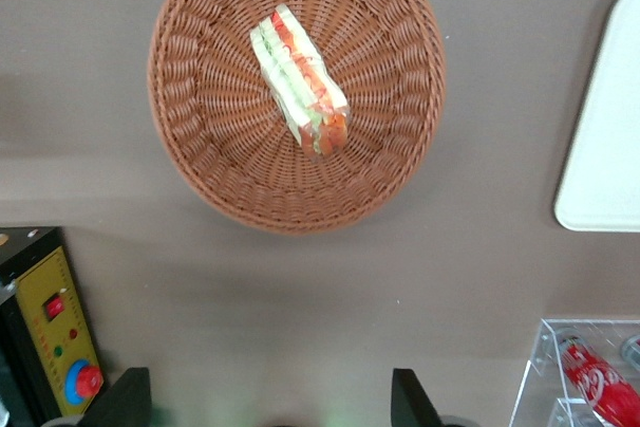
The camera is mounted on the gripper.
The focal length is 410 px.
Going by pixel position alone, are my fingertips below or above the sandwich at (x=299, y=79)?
below

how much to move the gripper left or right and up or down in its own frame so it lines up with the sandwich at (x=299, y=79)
0.9 cm to the right; 15.9 cm up

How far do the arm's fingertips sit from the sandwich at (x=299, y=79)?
26.9 cm

